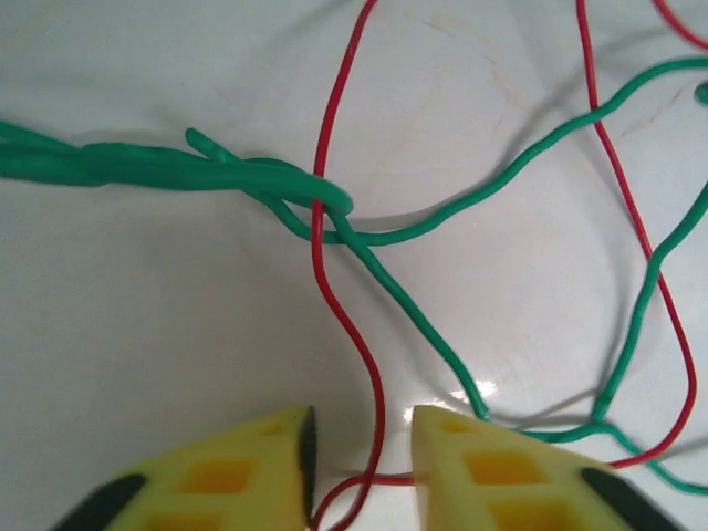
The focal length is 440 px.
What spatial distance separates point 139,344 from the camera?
89mm

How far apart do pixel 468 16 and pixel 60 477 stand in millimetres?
137

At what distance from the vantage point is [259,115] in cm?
9.4

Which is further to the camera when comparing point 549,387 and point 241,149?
point 549,387

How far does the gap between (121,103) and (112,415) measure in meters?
0.063

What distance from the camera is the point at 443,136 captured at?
0.349 feet

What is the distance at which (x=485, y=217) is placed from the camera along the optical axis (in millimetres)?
111

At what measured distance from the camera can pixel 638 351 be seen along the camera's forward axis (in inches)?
5.04

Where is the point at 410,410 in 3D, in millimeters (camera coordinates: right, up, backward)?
(14, -36, -108)

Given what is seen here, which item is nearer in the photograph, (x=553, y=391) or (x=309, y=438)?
(x=309, y=438)

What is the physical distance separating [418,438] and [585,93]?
0.332 feet

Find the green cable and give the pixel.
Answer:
[221,175]

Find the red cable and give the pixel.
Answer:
(323, 146)

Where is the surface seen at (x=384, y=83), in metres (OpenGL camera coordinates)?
(0.007, 0.042, -0.102)

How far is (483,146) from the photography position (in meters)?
0.110

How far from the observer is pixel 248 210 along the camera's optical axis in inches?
3.71

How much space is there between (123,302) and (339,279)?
0.046 meters

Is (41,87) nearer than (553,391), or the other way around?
(41,87)

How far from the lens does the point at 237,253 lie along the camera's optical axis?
0.308 ft
